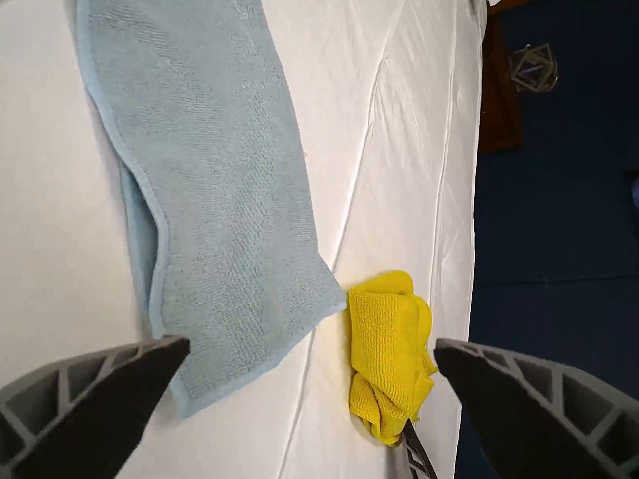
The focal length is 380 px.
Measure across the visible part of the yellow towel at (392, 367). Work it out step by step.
Actual span ≈ 15.0 cm
Edges: (391, 271), (393, 444)
Span in the image = √((393 − 391)² + (444 − 271)²) = 173 px
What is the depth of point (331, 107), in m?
0.336
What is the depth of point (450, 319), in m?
0.567
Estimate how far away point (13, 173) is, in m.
0.122
